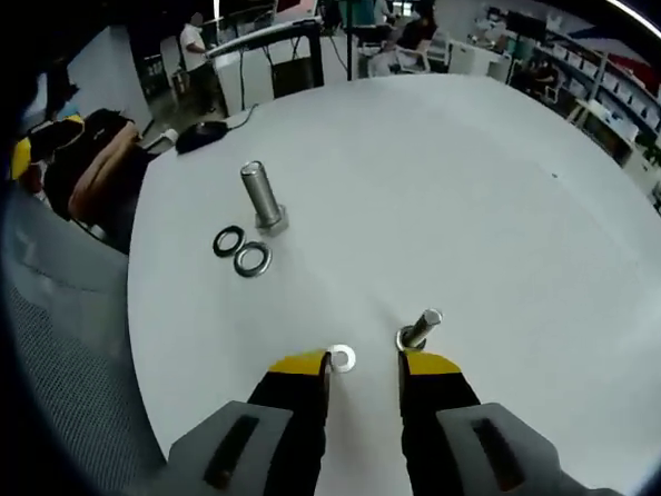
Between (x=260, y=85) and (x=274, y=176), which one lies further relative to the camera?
(x=260, y=85)

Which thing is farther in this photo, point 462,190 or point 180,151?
point 180,151

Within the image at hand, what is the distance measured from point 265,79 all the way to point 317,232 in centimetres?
182.4

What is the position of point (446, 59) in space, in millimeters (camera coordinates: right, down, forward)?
(1520, -2636, 2176)

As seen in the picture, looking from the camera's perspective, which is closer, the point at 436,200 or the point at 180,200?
the point at 436,200

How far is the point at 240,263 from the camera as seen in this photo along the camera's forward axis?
19.9 cm

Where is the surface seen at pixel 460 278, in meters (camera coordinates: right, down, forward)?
(0.104, 0.025, 0.169)

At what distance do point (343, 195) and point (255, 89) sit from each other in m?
1.820

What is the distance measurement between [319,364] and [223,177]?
27.6 centimetres

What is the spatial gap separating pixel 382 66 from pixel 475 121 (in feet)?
6.031

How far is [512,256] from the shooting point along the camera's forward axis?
6.78 inches

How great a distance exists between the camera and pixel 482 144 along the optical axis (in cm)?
28.3

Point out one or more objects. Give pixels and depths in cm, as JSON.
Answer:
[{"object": "white table", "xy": [450, 182], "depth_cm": 23.4}, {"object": "small silver washer", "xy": [342, 358], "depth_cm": 14.7}, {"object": "larger bolt", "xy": [262, 196], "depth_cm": 18.2}, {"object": "short threaded stud", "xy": [420, 328], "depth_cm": 10.4}]

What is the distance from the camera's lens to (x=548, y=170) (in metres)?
0.244

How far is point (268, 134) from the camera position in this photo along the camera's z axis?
338 millimetres

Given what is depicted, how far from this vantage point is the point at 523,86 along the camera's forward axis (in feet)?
6.944

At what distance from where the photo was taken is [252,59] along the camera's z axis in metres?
1.256

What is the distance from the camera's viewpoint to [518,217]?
19.7 cm
